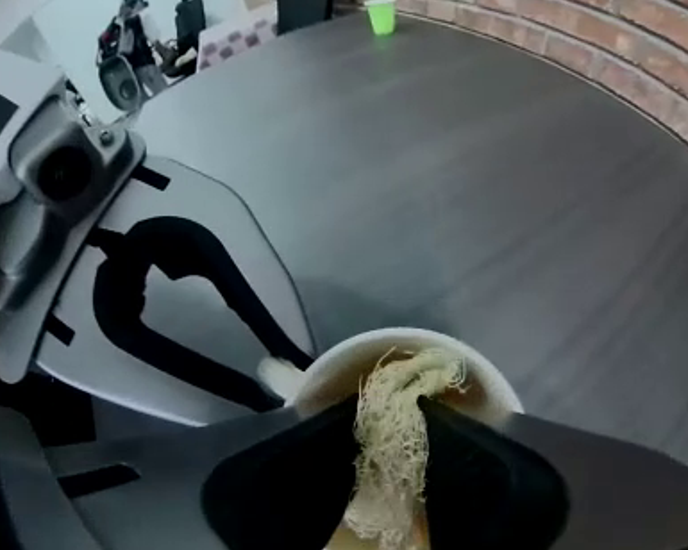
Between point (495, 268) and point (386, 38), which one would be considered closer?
point (495, 268)

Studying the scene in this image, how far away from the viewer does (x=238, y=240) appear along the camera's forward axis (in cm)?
11.6

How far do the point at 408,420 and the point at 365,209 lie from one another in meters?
0.20

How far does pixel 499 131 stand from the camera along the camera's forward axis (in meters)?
0.27

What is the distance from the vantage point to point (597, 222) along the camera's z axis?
18.6 centimetres

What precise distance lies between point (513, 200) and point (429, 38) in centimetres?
51.2

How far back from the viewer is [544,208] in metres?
0.21

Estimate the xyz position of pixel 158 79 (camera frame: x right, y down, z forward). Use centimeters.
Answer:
(-166.9, -163.8, 182.6)

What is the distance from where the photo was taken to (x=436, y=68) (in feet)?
1.22

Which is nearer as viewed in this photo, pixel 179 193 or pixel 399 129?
pixel 179 193

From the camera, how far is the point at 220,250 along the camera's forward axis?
11.5 centimetres

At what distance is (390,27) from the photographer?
19.57 inches

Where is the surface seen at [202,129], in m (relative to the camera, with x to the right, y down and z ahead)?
(-0.261, -0.256, 0.431)

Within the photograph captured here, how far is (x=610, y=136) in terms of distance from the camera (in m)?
0.23

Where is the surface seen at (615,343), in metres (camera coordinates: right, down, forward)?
(0.203, 0.057, 0.143)

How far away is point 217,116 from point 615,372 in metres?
0.65

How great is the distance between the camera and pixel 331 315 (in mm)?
212

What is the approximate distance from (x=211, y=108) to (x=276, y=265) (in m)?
0.54

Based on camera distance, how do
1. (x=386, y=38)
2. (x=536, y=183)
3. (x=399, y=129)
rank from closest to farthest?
(x=536, y=183) < (x=399, y=129) < (x=386, y=38)

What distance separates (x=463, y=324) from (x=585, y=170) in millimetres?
234

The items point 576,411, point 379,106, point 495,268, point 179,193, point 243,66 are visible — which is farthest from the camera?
point 243,66

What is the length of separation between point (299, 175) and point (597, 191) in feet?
1.08

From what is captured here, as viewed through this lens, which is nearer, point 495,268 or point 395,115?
point 495,268
